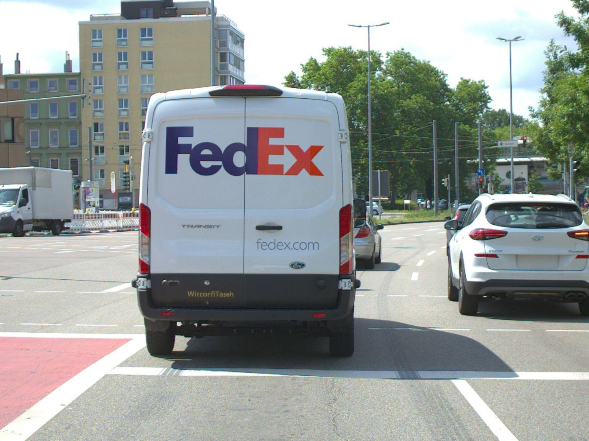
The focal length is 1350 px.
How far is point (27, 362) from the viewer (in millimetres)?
12293

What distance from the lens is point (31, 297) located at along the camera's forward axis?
2082cm

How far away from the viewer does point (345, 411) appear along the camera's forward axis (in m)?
9.80

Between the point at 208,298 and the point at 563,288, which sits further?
the point at 563,288

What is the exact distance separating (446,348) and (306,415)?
4.61m

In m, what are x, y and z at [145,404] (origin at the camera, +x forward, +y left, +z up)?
(9.98, 1.11, -1.35)

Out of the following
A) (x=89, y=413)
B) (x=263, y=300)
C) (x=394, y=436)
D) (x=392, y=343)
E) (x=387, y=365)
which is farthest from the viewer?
(x=392, y=343)

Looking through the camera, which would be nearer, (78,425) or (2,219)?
(78,425)

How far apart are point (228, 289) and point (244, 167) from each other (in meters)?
1.07

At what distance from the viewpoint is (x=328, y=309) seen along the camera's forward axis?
11.7 m

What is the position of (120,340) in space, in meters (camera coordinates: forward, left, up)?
(14.47, 1.86, -1.28)

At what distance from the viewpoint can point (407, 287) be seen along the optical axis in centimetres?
2396

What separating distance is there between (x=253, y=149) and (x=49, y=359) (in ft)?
9.38

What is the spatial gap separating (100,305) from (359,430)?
1077 centimetres

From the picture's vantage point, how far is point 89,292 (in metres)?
21.9

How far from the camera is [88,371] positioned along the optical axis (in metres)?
11.8

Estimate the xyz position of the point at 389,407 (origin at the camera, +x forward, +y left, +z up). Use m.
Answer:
(9.94, -0.70, -1.37)

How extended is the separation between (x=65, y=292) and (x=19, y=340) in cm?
740

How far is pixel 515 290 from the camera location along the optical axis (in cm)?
1708

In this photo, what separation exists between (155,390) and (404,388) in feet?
6.58

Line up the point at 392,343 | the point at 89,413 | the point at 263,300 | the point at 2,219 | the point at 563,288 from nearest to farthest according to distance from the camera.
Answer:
the point at 89,413
the point at 263,300
the point at 392,343
the point at 563,288
the point at 2,219

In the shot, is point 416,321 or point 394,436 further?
point 416,321

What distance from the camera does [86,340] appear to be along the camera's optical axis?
47.1ft
